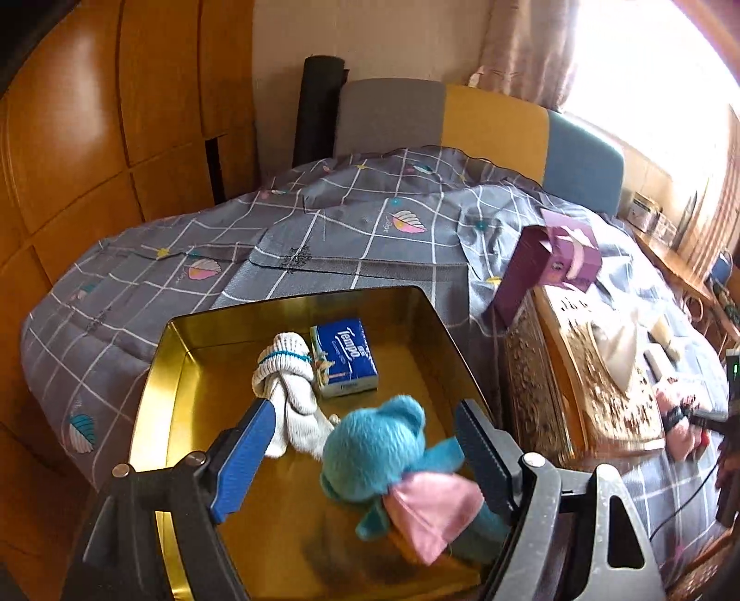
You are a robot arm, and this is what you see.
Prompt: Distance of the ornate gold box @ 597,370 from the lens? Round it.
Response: Around 15 centimeters

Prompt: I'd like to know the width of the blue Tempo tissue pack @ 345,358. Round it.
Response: Around 5 centimeters

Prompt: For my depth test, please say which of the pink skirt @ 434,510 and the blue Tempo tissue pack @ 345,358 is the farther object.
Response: The blue Tempo tissue pack

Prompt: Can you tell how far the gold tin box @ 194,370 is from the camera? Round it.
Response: Around 27 centimeters

